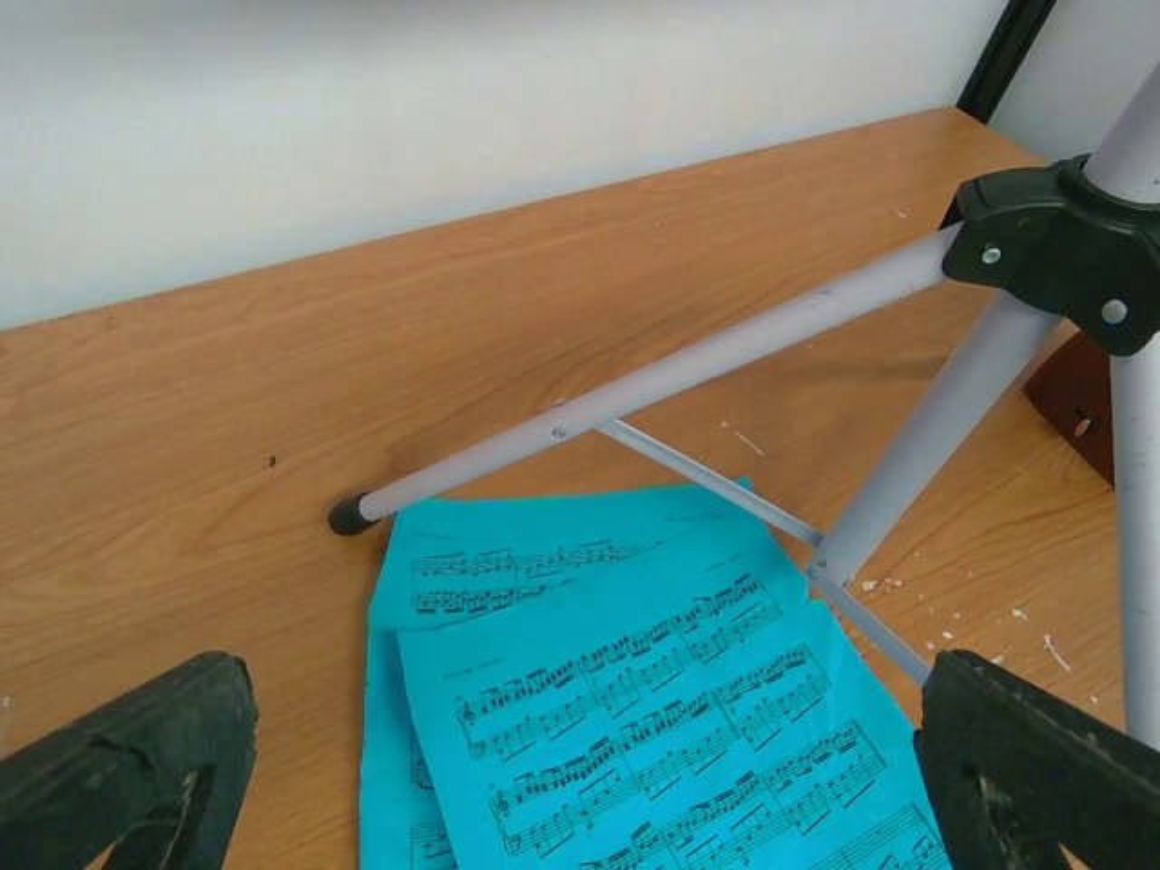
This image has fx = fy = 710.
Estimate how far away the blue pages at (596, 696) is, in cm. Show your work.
Actual span: about 22.3 cm
Endpoints: (408, 696), (889, 696)
Span in pixels = 889 - 408 = 481 px
Distance = focal length * actual span / span in pixels = 710 * 22.3 / 481 = 32.9 cm
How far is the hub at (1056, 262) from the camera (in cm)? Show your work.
Actual span: about 3.2 cm
Endpoints: (1035, 307), (1094, 183)
Span in pixels = sqrt((1094 - 1035)^2 + (307 - 183)^2) = 137 px
Distance = focal length * actual span / span in pixels = 710 * 3.2 / 137 = 16.6 cm
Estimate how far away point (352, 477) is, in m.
0.39
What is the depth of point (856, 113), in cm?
69.5
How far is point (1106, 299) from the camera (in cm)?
17.1
